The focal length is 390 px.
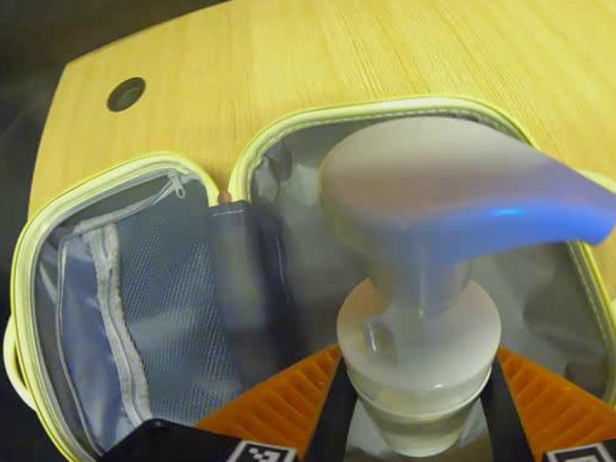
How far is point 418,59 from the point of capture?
38.1cm

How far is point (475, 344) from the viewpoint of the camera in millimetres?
98

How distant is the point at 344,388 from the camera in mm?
122

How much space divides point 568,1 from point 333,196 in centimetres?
58.8

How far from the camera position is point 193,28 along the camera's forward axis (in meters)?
0.463

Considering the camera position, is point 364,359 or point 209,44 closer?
point 364,359

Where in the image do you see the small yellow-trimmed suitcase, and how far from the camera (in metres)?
(131, 309), 0.300 metres

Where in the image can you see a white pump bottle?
(421, 261)

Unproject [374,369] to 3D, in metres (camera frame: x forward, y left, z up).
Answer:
(0.106, -0.017, -0.046)

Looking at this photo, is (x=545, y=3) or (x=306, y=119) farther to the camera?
(x=545, y=3)

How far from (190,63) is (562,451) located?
52.3 cm

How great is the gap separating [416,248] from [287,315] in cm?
21.5

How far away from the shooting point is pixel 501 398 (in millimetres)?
100

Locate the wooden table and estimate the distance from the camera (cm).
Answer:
(519,53), 35.6 cm

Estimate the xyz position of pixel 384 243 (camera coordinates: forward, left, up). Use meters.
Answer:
(0.065, -0.013, -0.003)

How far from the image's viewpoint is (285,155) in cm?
31.4

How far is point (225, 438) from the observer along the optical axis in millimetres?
83

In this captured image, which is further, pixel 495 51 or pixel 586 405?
pixel 495 51

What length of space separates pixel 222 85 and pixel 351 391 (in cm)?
39.8

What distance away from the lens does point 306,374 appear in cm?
12.8
